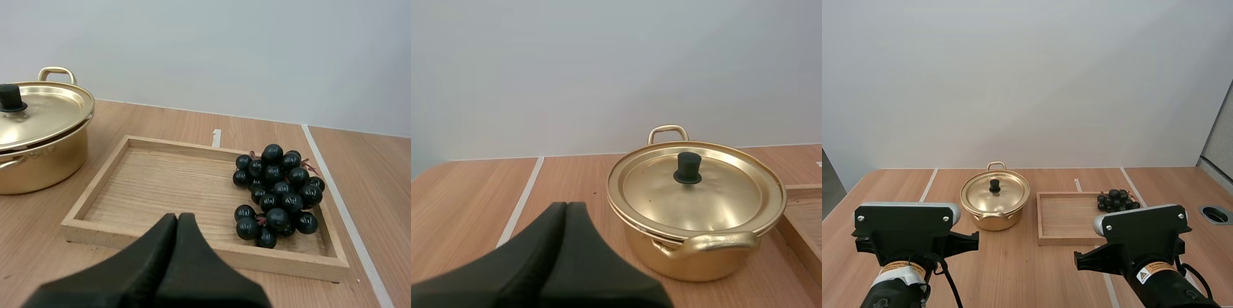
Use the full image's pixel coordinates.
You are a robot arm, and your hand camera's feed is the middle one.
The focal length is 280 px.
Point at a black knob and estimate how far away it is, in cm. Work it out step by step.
Location: (686, 167)
Opposite edges: (687, 152), (687, 184)
Apparent size = 184 - 152 = 32 px
Actual size ≈ 3.1 cm
Depth = focal length * actual size / apparent size = 280 * 3.1 / 32 = 27.1 cm
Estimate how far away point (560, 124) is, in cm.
48.3
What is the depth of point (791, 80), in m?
0.429
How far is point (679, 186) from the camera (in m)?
0.269
